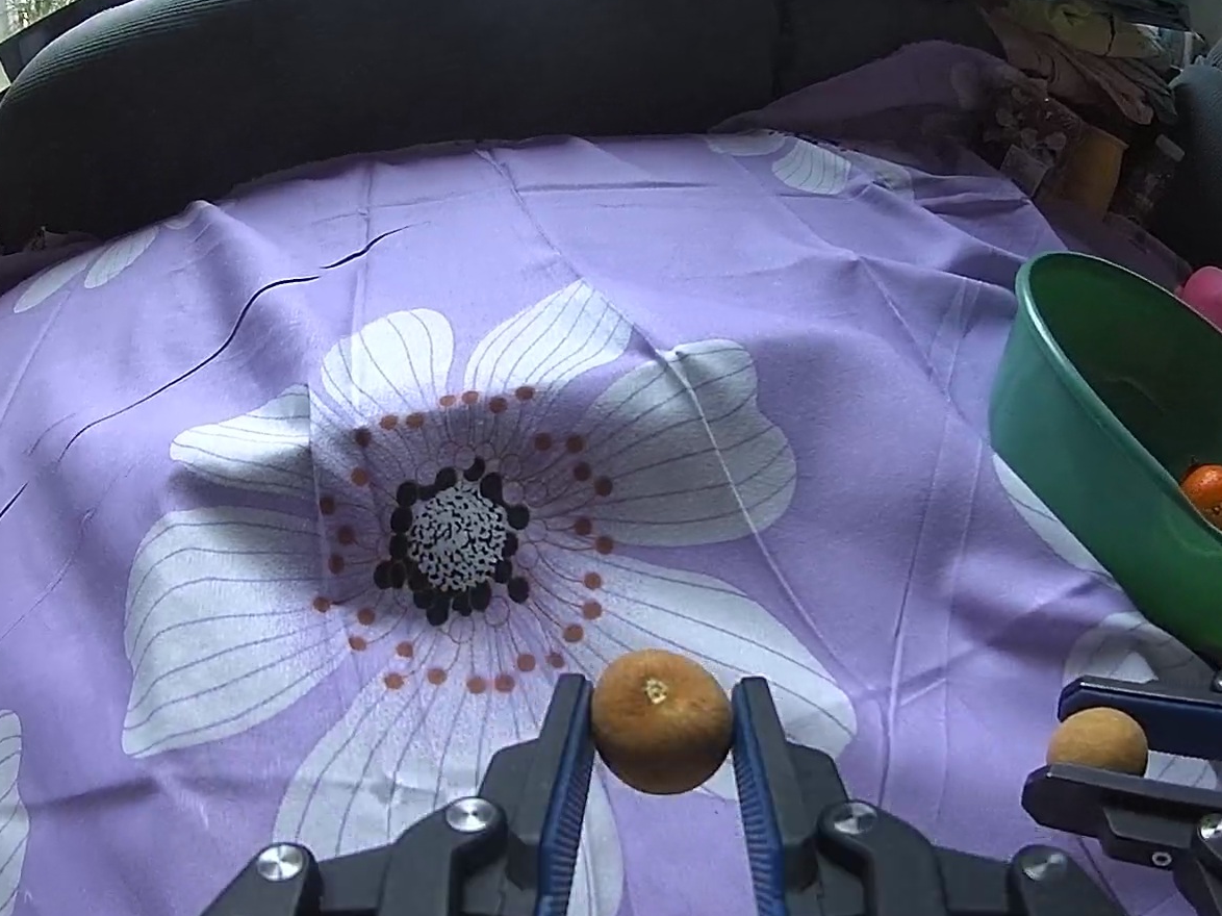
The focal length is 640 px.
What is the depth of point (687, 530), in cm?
21.2
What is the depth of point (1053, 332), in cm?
27.3
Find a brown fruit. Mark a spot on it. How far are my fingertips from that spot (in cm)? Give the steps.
Where the fingertips would meet: at (670, 703), depth ≈ 13.1 cm
Brown fruit: at (659, 721), depth ≈ 10.5 cm
Forward = object depth − fingertip depth = 10.5 − 13.1 = -2.6 cm
Right of the fingertips ≈ -0.2 cm
Down from the fingertips ≈ -0.4 cm
Total distance = √(forward² + right² + down²) = √((-2.6)² + (-0.2)² + (-0.4)²) = 2.6 cm
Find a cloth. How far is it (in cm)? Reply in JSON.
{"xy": [772, 271], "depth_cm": 32.2}
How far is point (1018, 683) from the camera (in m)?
0.186
